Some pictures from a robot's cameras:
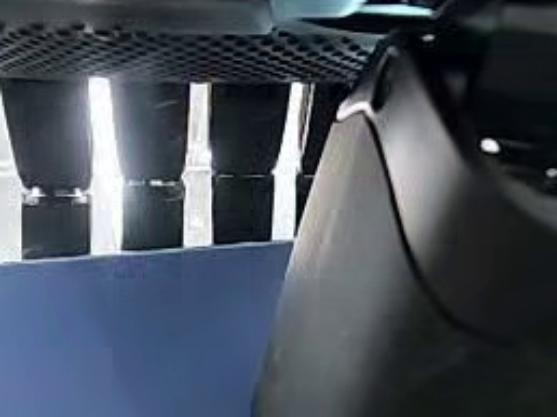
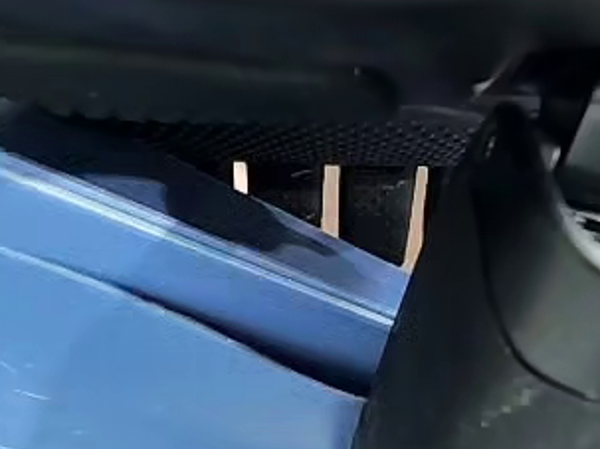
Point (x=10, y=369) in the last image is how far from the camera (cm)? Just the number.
10.3

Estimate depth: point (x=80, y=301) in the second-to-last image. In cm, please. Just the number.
10.4

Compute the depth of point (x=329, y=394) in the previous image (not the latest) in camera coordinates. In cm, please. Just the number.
7.2

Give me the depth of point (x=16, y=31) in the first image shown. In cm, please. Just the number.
6.9

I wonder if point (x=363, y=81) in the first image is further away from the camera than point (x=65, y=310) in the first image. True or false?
False

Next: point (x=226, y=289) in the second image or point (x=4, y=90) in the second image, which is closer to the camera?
point (x=4, y=90) in the second image

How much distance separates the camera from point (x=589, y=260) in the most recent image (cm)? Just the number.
5.1

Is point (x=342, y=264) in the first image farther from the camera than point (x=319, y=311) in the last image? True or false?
False

